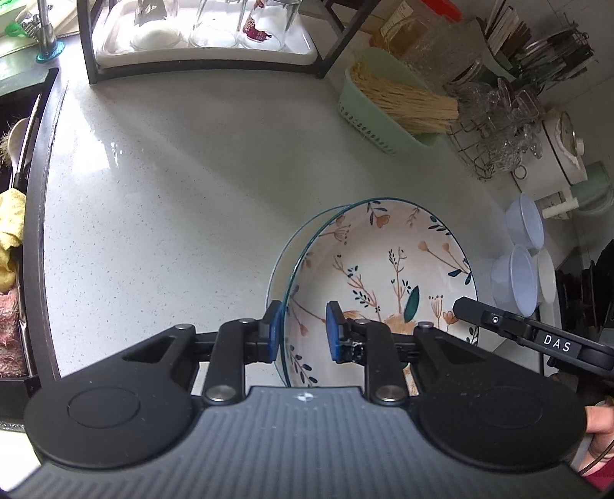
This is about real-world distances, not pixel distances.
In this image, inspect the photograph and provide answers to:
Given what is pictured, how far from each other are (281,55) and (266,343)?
32.7 cm

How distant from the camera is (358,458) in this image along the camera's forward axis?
0.134 ft

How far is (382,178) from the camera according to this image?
0.33 meters

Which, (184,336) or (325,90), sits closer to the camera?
(184,336)

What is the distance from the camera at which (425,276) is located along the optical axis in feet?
0.75

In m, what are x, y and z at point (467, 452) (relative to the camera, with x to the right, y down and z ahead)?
(0.031, 0.040, 0.037)

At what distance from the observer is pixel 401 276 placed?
0.745 feet

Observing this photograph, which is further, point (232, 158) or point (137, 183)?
point (232, 158)

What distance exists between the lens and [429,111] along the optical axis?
0.974 feet

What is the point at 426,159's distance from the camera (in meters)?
0.38

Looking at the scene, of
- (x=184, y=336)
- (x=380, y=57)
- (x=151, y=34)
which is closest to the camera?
(x=184, y=336)

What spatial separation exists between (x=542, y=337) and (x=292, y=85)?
36.2 centimetres

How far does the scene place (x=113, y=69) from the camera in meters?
0.21

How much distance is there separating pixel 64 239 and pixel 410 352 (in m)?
0.26

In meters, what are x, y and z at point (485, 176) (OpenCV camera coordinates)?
(0.337, -0.123, 0.456)

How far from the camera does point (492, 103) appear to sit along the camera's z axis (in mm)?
365

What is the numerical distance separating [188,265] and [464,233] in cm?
36.8

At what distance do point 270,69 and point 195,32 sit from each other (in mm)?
108

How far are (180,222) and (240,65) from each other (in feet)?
0.66

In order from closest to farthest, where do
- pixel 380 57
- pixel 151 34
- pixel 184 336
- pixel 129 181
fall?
pixel 184 336 → pixel 129 181 → pixel 151 34 → pixel 380 57

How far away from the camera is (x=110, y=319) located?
0.589 ft

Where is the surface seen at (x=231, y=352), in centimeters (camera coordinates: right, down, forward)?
(-2.2, 3.3, 7.9)

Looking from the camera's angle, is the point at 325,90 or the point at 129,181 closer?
the point at 129,181
